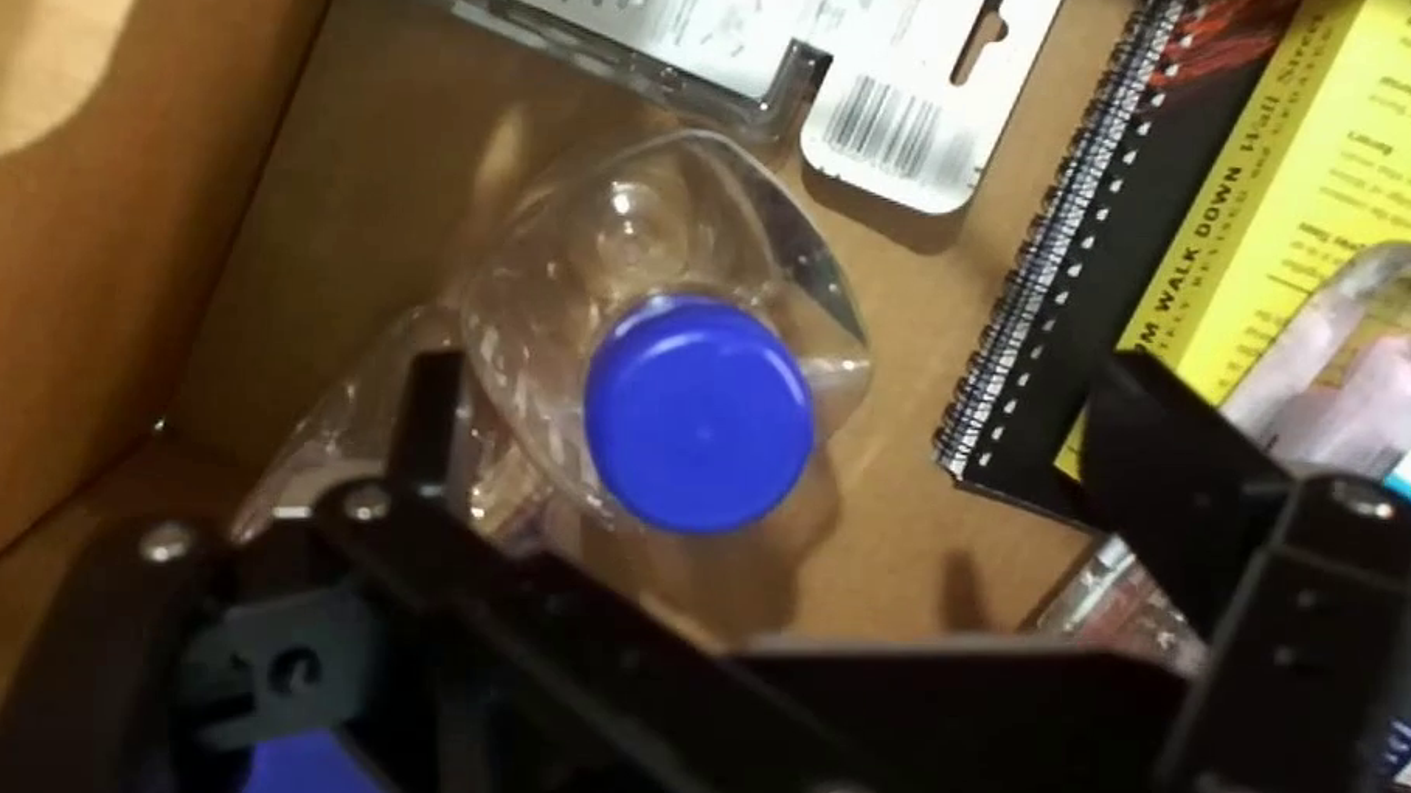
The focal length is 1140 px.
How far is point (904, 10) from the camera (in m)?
0.295
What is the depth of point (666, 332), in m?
0.153
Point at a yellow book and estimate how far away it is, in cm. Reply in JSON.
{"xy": [1396, 131], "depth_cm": 27.6}
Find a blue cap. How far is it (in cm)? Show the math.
Position in the image: (699, 402)
Edge pixels: (700, 297), (700, 533)
Size in the image = 533 - 297 = 236 px
True size ~ 3.3 cm
Distance from the camera = focal length * true size / size in the image = 1140 * 3.3 / 236 = 15.9 cm
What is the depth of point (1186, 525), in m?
0.135
